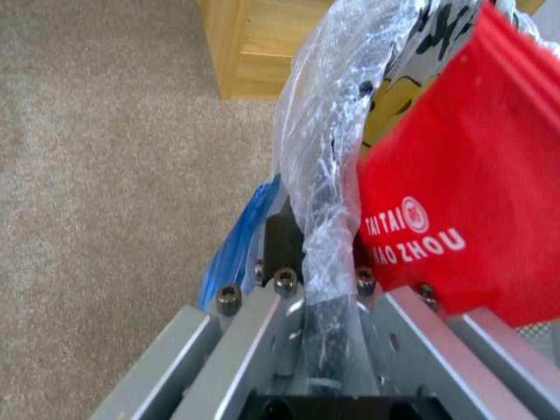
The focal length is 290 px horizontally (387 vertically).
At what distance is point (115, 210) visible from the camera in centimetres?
39.7

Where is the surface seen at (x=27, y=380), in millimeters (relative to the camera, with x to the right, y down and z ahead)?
(-265, 133, 299)

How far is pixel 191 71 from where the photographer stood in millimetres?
543

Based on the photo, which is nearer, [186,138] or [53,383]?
[53,383]

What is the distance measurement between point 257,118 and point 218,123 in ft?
0.26

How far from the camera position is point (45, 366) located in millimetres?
308

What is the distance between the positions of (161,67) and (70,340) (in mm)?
367

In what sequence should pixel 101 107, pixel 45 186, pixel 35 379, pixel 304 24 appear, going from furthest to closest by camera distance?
pixel 304 24, pixel 101 107, pixel 45 186, pixel 35 379

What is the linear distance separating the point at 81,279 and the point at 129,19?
0.39 metres

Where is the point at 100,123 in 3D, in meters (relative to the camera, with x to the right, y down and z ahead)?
(-0.277, -0.101, 0.440)

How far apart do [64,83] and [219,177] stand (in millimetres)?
264

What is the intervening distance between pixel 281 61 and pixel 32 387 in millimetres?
481

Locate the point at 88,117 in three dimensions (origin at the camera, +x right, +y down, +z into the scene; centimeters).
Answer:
(-29.4, -10.8, 43.8)

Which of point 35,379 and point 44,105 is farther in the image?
point 44,105

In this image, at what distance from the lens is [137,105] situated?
475 millimetres

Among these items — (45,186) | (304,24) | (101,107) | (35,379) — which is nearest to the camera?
(35,379)

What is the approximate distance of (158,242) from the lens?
398mm

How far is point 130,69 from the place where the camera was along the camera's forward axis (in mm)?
499

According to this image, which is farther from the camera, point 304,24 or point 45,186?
point 304,24

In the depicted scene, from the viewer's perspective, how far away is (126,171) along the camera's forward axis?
423 mm

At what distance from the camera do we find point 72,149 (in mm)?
410

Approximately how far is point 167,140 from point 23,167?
0.613ft

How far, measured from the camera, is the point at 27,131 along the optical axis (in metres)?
0.40
